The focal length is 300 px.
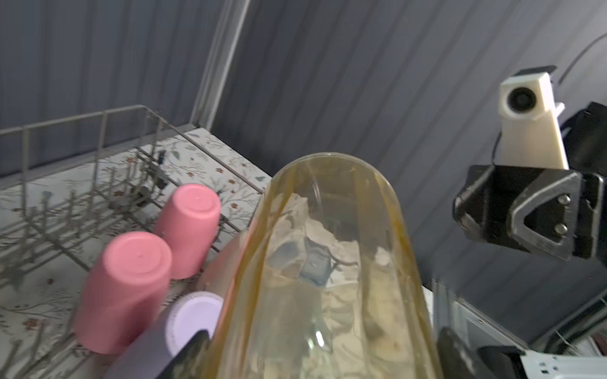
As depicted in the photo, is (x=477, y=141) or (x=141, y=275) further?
(x=477, y=141)

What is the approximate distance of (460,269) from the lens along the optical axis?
0.717 metres

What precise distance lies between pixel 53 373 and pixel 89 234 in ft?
0.583

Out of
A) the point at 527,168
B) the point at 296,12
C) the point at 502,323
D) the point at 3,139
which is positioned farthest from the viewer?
the point at 502,323

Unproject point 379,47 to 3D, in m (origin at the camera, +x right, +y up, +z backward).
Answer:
(0.162, 0.280, -0.608)

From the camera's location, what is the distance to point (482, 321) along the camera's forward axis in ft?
2.335

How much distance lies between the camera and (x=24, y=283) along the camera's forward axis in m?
0.381

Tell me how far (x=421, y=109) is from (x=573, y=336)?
0.596 m

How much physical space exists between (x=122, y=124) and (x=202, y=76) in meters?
0.221

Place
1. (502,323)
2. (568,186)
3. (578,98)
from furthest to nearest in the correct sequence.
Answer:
(502,323) → (578,98) → (568,186)

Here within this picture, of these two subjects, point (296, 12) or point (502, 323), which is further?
point (502, 323)

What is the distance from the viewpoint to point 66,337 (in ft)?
1.179

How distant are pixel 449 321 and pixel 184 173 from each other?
64.9 cm

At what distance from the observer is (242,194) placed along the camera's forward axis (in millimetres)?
675

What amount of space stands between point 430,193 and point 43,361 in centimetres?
67.8

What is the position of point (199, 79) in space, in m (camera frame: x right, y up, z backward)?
(-0.255, 0.260, -0.755)

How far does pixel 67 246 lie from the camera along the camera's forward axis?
0.434 metres

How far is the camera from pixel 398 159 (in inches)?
26.67

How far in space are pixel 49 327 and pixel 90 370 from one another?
0.068 meters

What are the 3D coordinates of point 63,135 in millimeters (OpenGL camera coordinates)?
(-405, 88, -533)

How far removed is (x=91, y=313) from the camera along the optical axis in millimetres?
296

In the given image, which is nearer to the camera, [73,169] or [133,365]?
[133,365]

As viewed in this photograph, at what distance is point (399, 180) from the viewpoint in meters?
0.694
